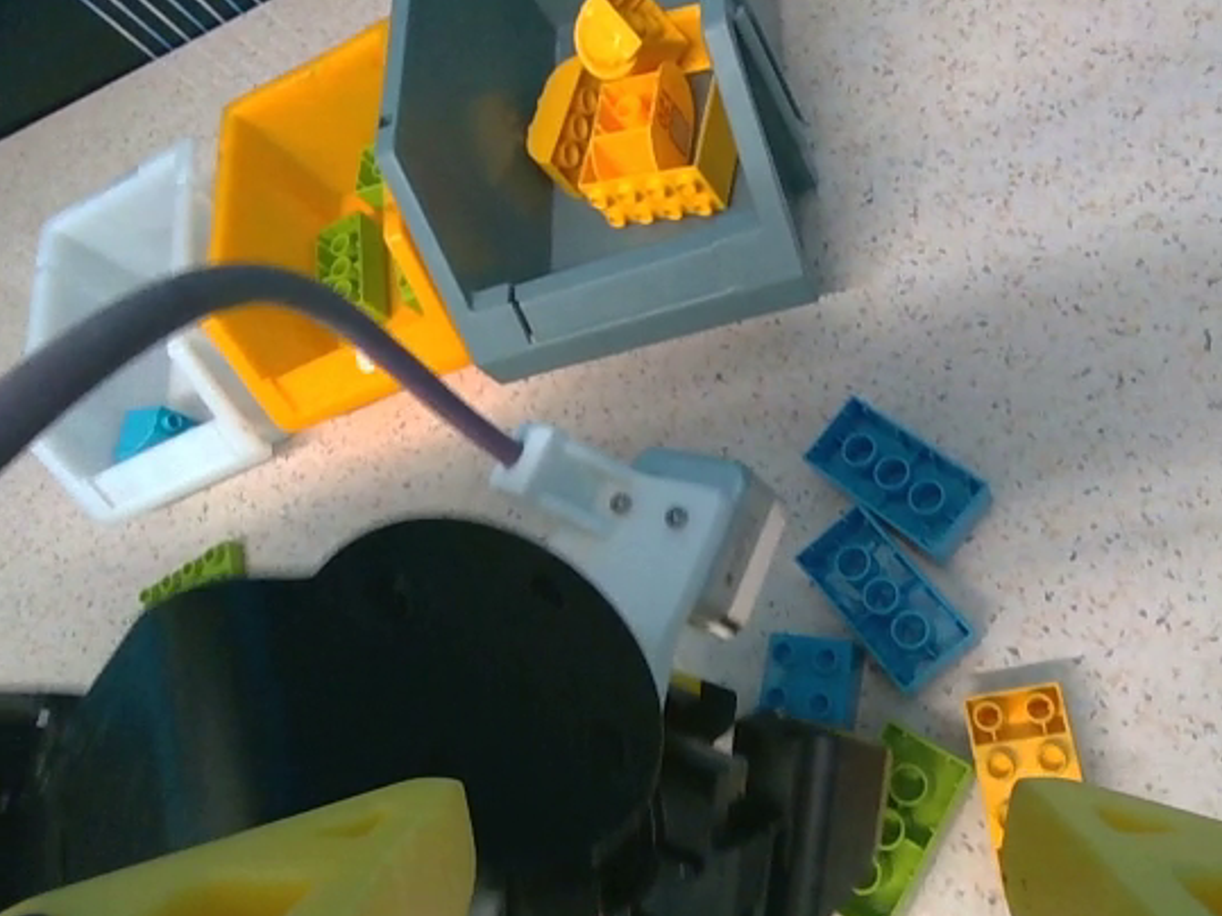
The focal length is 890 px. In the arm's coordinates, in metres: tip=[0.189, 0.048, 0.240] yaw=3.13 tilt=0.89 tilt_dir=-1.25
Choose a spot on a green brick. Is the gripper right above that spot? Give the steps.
Green brick: pixel (928, 776)
Where the gripper would land: (996, 823)
Gap right in the picture ≈ -0.018 m
Gap up in the picture ≈ 0.015 m
Picture right, in the arm's axes = (cos(yaw), sin(yaw)) = (cos(3.13), sin(3.13)) = (-1.000, 0.012)
Picture up, in the arm's axes = (-sin(yaw), cos(yaw)) = (-0.012, -1.000)
Move = gap right · picture right + gap up · picture up = -0.018 · (-1.000, 0.012) + 0.015 · (-0.012, -1.000) = (0.018, -0.015) m
Target = tip + move = (0.189, 0.048) + (0.018, -0.015) = (0.207, 0.033) m
Distance to move = √(0.018² + (-0.015)²) = 0.023 m
Lined up (within 0.02 m)? 0.023 ≥ 0.02, so no
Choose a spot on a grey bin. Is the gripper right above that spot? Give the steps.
Grey bin: pixel (545, 289)
Where the gripper would land: (996, 823)
Gap right in the picture ≈ -0.149 m
Gap up in the picture ≈ 0.209 m
Picture right, in the arm's axes = (cos(yaw), sin(yaw)) = (cos(3.13), sin(3.13)) = (-1.000, 0.012)
Picture up, in the arm's axes = (-sin(yaw), cos(yaw)) = (-0.012, -1.000)
Move = gap right · picture right + gap up · picture up = -0.149 · (-1.000, 0.012) + 0.209 · (-0.012, -1.000) = (0.146, -0.211) m
Target = tip + move = (0.189, 0.048) + (0.146, -0.211) = (0.335, -0.163) m
Distance to move = √(0.146² + (-0.211)²) = 0.257 m
Lined up (within 0.02 m)? 0.257 ≥ 0.02, so no
